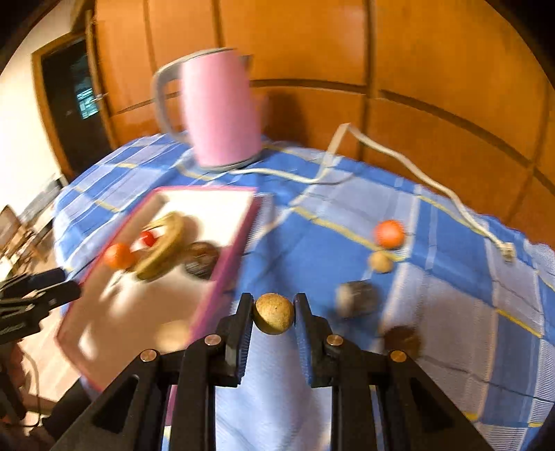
Question: Which of the point at <410, 347> and the point at <422, 181> is the camera farther from?
Answer: the point at <422, 181>

Question: Please report the distance between the lens and the point at <282, 420>. No need to be exact.
Answer: 116 mm

Question: How far off is the point at <147, 297> from whoever took this picture? No need to be exact.
Answer: 208 mm

Question: Along the viewing direction, how far away is the point at <214, 197>? No need to be exact.
Answer: 306 mm

